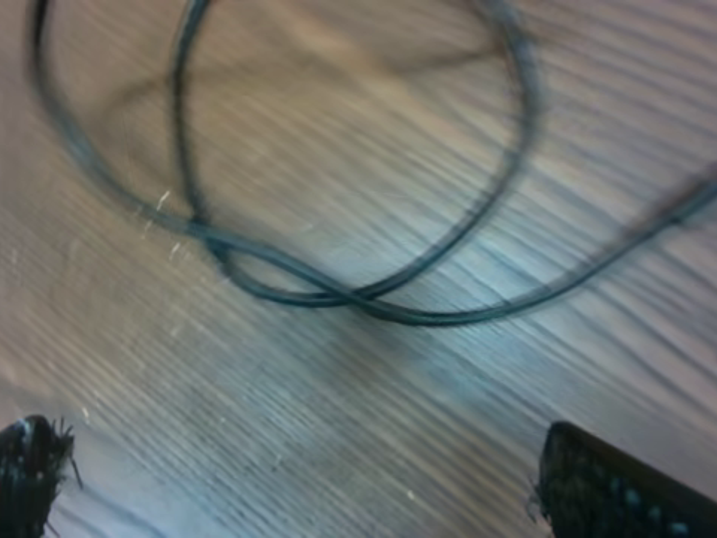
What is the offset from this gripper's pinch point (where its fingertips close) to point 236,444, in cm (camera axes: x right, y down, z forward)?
(-2.9, 2.3, 6.0)

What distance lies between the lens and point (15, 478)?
70 millimetres

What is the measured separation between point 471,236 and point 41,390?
157 millimetres

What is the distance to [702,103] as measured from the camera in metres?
0.166

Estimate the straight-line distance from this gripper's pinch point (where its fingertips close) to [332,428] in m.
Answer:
0.062

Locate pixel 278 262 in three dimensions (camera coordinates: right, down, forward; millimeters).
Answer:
(-27, -2, 163)

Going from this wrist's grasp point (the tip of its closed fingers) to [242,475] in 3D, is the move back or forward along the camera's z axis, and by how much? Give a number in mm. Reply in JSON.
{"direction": "forward", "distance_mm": 58}

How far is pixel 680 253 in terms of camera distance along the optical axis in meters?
0.160

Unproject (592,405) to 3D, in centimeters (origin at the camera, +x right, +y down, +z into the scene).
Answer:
(7.0, 4.1, 15.4)

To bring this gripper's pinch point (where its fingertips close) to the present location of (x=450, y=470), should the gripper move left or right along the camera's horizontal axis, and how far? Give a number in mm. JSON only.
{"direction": "right", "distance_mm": 38}

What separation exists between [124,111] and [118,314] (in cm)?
7.6

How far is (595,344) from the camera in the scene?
15.6 cm

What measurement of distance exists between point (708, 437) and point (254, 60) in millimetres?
189

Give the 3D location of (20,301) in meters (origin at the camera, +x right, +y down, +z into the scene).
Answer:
(-0.123, 0.012, 0.163)

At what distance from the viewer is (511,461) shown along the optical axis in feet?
0.498

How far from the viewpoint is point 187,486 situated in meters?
0.153

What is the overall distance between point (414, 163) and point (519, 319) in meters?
0.061

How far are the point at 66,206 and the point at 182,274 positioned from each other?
0.174 ft

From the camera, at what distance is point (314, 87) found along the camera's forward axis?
172 millimetres

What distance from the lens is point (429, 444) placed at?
0.153m

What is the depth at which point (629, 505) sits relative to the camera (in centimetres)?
7.4

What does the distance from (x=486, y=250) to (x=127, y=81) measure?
5.68 inches
